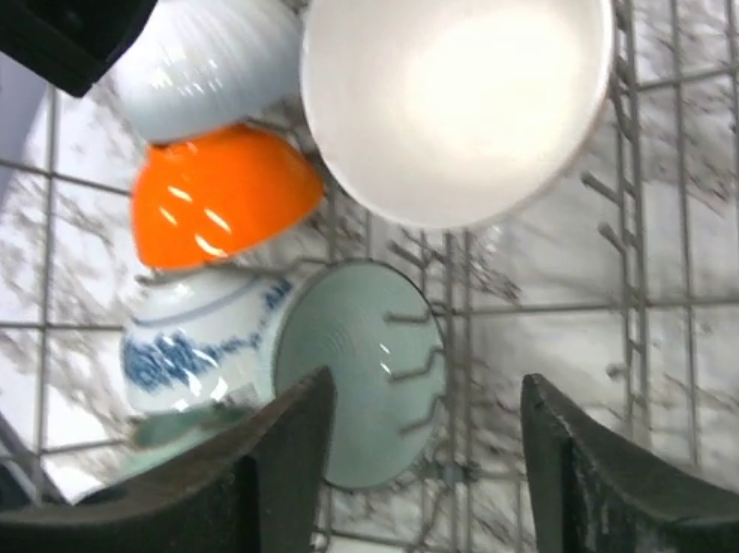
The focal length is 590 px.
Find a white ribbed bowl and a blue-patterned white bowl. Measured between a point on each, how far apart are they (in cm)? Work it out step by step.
White ribbed bowl: pixel (215, 57), depth ≈ 30.5 cm
Blue-patterned white bowl: pixel (192, 339), depth ≈ 30.2 cm
Gap across the image ≈ 14.8 cm
Depth gap = 30.5 - 30.2 = 0.3 cm
Straight-line distance = √(gap across the image² + depth gap²) = √(14.8² + 0.3²) = 14.8 cm
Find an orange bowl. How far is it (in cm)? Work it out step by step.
Pixel: (215, 194)
Edge pixels: (133, 216), (313, 171)
Size in the image = √((313 - 133)² + (216 - 171)²) = 186 px
Real size ≈ 10.3 cm
Distance = focal length · real size / size in the image = 590 · 10.3 / 186 = 32.7 cm
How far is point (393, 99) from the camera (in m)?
0.23
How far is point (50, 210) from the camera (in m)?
0.57
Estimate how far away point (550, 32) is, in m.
0.20
